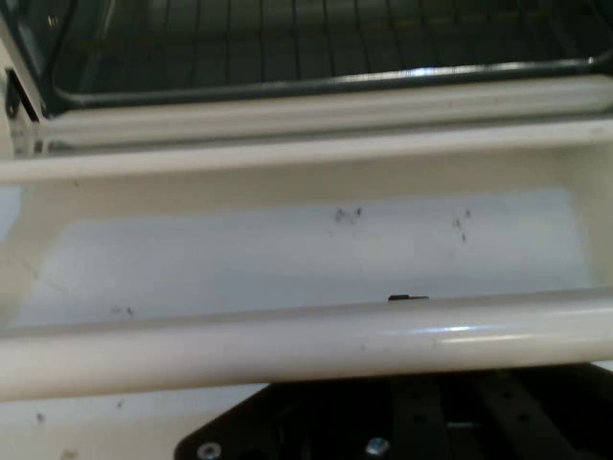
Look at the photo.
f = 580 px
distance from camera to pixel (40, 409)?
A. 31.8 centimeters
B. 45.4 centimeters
A. 31.8 centimeters
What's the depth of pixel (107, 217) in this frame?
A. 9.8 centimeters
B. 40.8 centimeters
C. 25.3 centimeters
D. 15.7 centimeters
B. 40.8 centimeters
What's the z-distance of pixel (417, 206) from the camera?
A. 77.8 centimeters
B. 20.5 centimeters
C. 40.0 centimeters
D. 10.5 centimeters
C. 40.0 centimeters
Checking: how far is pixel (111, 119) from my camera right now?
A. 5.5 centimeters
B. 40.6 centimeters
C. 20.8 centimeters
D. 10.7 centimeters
B. 40.6 centimeters
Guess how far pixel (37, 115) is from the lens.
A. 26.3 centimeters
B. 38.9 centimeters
B. 38.9 centimeters
